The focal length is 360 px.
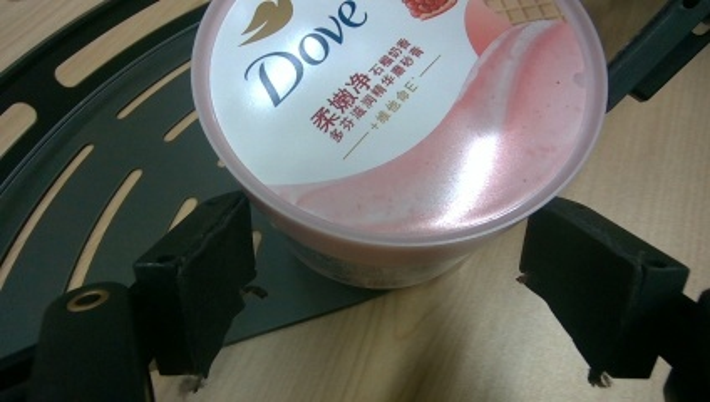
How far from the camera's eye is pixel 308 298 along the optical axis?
15.3cm

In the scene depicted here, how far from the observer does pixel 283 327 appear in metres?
0.15

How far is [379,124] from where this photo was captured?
7.2cm

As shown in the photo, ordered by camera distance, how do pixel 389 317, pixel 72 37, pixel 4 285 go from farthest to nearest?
pixel 72 37
pixel 4 285
pixel 389 317

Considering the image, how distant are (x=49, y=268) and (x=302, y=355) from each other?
13.3 cm

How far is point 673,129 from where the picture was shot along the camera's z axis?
0.17 meters

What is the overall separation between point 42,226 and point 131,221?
0.05 metres

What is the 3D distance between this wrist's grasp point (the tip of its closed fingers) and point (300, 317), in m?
0.07

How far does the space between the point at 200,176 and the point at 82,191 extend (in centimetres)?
6.5

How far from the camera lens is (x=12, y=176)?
0.20 meters

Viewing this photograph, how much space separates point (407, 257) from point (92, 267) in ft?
0.56

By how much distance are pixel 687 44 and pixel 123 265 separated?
0.22 metres

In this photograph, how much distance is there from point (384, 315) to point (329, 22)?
111mm

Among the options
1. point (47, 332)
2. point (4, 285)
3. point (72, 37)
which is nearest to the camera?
point (47, 332)

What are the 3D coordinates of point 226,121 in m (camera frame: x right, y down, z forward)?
(-0.026, -0.016, 0.072)

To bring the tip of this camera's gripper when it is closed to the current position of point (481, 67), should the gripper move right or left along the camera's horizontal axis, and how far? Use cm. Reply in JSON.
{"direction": "right", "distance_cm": 1.7}

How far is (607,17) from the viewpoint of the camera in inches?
8.33

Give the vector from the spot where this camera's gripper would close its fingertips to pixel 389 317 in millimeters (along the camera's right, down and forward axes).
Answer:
(4, 45, 35)

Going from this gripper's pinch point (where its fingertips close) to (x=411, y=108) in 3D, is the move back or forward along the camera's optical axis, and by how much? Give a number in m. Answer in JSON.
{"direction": "back", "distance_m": 0.038}

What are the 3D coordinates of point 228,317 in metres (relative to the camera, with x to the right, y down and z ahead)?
(-0.029, 0.026, 0.082)

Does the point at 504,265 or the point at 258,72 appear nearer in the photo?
the point at 258,72

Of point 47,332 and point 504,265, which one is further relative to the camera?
point 504,265

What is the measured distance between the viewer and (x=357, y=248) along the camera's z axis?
68mm

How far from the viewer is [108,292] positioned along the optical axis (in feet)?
0.21

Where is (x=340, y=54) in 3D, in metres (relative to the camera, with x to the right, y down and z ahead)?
(-0.003, -0.031, 0.077)

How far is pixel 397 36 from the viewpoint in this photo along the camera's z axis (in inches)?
3.08
